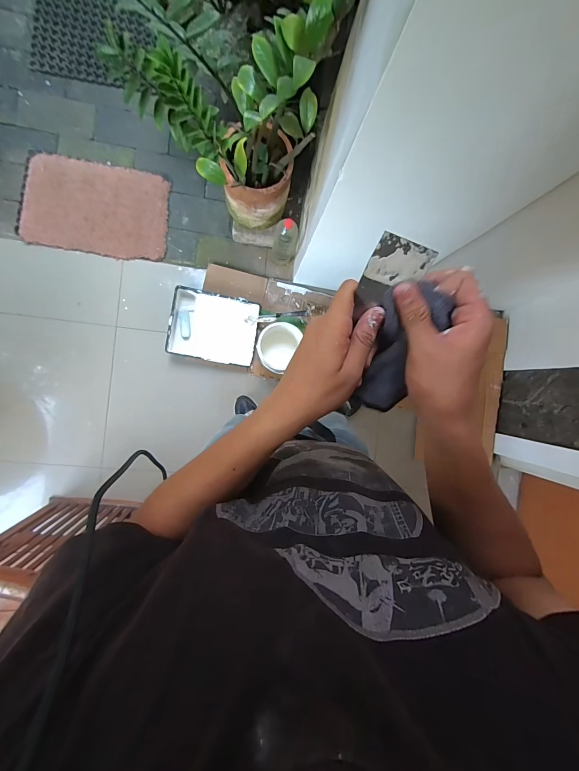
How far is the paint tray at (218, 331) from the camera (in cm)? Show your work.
Edges: (168, 319), (256, 338)
Actual size ≈ 37.8 cm
Apparent size = √((256 - 168)² + (338 - 319)²) = 90 px
Focal length ≈ 320 px
Distance from the camera = focal length · actual size / apparent size = 320 · 37.8 / 90 = 134.4 cm
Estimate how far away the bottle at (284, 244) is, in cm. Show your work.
Edges: (289, 218), (281, 264)
Actual size ≈ 19.0 cm
Apparent size = √((289 - 281)² + (264 - 218)²) = 47 px
Distance from the camera = focal length · actual size / apparent size = 320 · 19.0 / 47 = 129.4 cm
